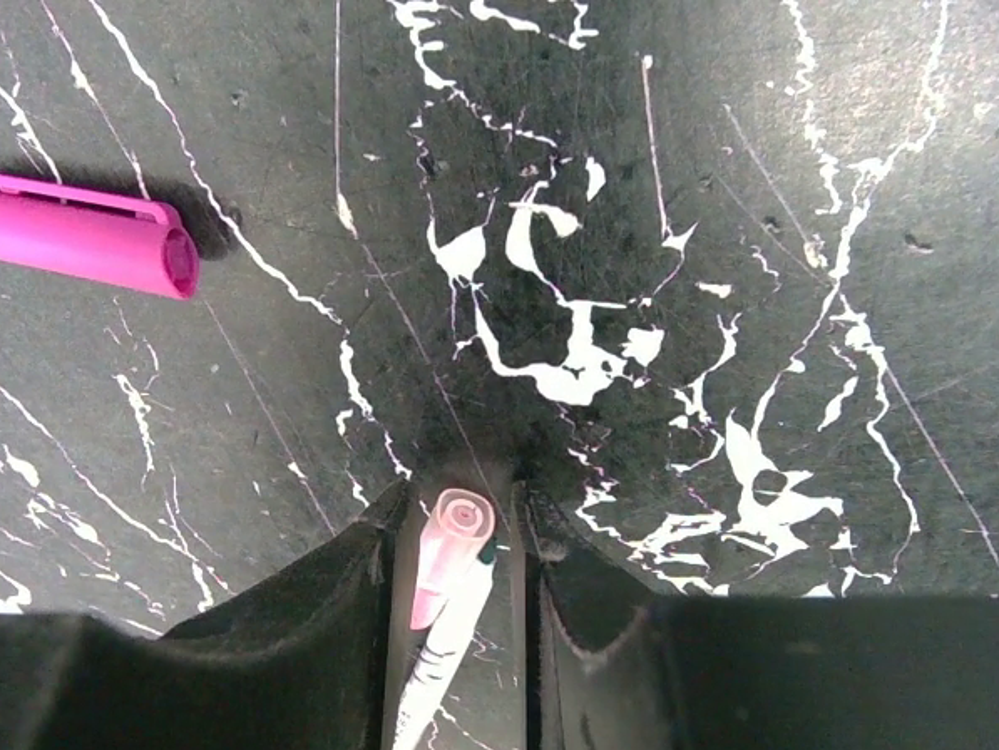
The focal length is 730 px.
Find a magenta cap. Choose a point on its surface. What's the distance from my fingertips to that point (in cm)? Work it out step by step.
Where the fingertips would meet: pixel (459, 495), depth ≈ 14.9 cm
Magenta cap: pixel (96, 235), depth ≈ 11.3 cm
Ahead = object depth − fingertip depth = 11.3 − 14.9 = -3.6 cm
Right of the fingertips ≈ -5.5 cm
Down from the fingertips ≈ -4.5 cm
Straight-line distance = √(ahead² + right² + down²) = √((-3.6)² + (-5.5)² + (-4.5)²) = 8.0 cm
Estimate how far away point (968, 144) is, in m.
0.096
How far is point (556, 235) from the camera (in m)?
0.113
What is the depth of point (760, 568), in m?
0.156
